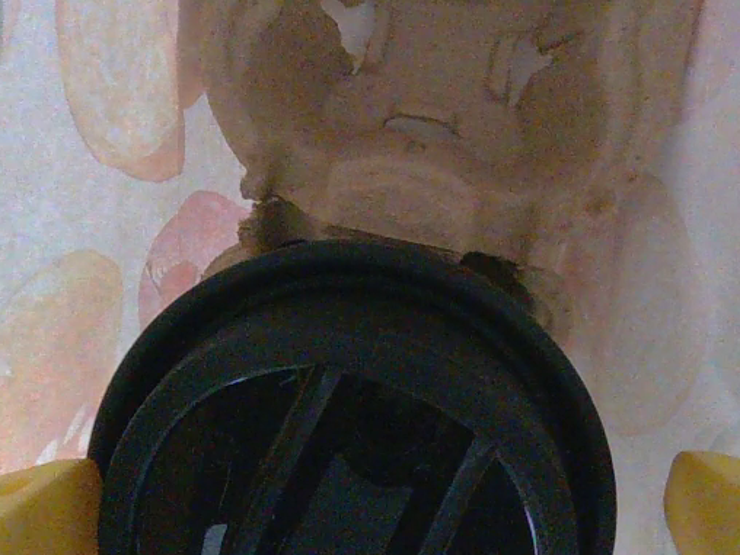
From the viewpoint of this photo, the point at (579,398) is 106 mm away.
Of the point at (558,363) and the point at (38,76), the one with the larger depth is the point at (38,76).
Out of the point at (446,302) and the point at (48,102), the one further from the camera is the point at (48,102).
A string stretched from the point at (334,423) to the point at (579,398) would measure 47 mm.
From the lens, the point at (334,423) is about 94 mm away.
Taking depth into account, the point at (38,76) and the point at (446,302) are 134 mm apart.
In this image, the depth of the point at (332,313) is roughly 95 mm.
